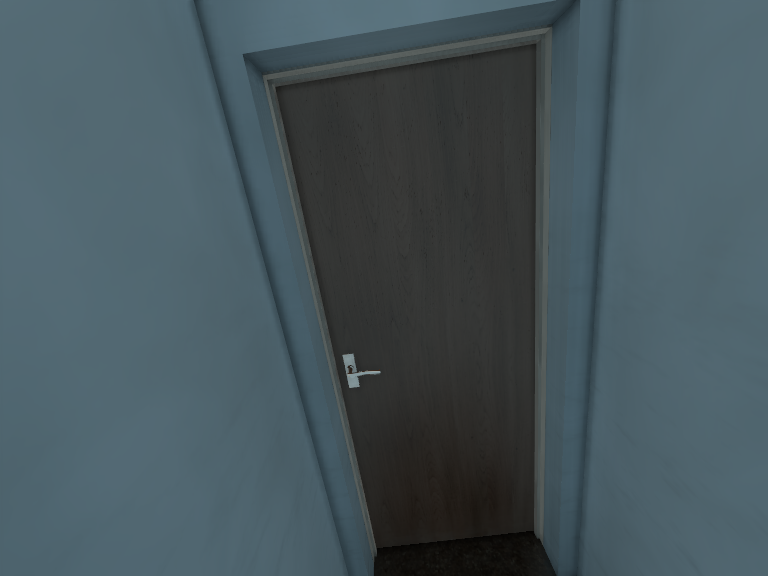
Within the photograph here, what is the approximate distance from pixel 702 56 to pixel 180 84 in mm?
957

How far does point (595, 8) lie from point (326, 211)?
83.8cm

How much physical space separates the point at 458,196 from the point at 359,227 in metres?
0.34

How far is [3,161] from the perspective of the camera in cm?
29.8

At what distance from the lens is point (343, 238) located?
1.04 meters

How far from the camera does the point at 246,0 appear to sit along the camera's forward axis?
0.69 meters

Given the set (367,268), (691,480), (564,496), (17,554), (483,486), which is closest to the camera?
(17,554)

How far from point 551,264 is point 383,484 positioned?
3.815ft

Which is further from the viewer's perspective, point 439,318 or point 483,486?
point 483,486

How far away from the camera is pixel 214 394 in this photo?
1.870 feet

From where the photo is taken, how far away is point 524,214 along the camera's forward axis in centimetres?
102.4

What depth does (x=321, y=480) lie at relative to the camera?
1108 millimetres

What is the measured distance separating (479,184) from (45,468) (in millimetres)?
1071

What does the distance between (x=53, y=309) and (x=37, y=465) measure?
0.493 ft

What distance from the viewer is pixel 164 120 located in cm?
53.9

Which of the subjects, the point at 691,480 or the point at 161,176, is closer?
the point at 161,176

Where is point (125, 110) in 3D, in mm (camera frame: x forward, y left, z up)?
(456, 383, 263)

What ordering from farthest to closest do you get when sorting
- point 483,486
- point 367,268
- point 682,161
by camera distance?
1. point 483,486
2. point 367,268
3. point 682,161

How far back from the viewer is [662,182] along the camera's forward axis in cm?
64.9

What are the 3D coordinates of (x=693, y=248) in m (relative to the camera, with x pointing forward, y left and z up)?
(0.603, -0.606, 0.077)

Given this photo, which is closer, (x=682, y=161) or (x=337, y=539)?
(x=682, y=161)

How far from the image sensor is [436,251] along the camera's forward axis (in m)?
1.06

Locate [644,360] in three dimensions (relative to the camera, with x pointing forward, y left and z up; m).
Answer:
(0.766, -0.648, -0.180)
